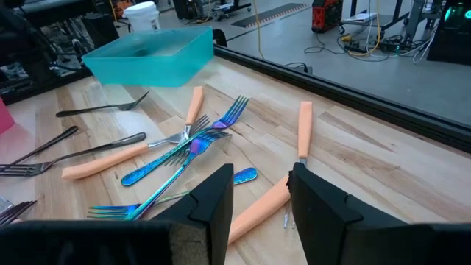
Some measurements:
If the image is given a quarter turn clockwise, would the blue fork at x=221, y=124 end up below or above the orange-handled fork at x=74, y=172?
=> below
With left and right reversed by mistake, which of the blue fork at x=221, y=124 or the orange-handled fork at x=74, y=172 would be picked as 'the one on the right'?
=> the orange-handled fork
